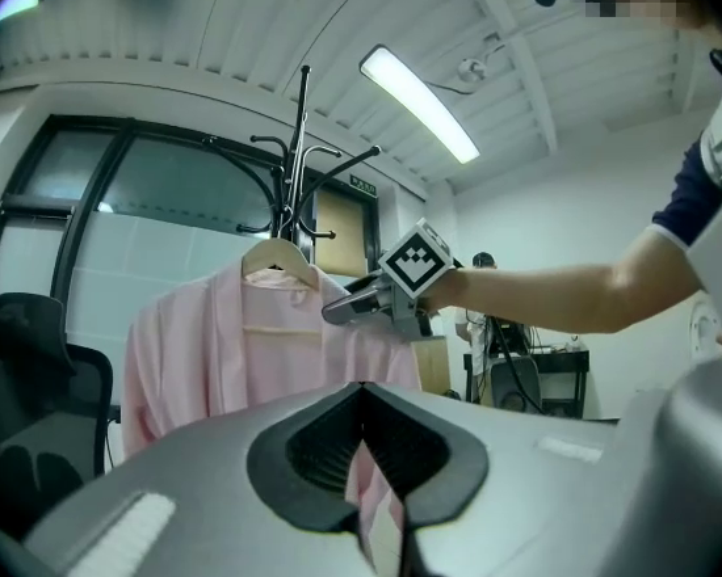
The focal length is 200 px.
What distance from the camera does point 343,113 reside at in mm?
1389

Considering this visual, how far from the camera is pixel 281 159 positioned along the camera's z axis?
5.060 ft

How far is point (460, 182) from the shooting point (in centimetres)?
216.4

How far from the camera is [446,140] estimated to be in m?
1.211

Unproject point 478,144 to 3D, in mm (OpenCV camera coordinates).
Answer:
(1218, -1514, 1621)

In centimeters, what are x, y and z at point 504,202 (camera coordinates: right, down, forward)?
(155.3, -94.1, 176.7)

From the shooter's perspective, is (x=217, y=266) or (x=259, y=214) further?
(x=259, y=214)

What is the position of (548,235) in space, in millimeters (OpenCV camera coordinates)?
(1788, -518, 1437)

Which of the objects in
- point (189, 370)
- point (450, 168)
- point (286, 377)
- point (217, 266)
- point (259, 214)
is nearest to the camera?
point (189, 370)

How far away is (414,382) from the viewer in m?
0.286

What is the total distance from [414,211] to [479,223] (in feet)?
2.516

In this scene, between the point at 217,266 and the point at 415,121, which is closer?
the point at 217,266

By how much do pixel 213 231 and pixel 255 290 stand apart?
134.1 cm

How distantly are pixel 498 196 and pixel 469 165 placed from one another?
503mm

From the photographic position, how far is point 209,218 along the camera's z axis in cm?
118.6

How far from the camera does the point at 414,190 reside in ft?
7.169

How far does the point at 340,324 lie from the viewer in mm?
292

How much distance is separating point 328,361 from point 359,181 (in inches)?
70.74

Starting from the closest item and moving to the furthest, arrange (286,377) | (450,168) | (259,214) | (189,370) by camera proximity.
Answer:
(189,370) < (286,377) < (259,214) < (450,168)

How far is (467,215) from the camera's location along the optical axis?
6.870ft

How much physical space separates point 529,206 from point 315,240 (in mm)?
2145

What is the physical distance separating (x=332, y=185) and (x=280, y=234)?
5.859 ft

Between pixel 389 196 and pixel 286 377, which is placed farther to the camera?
pixel 389 196
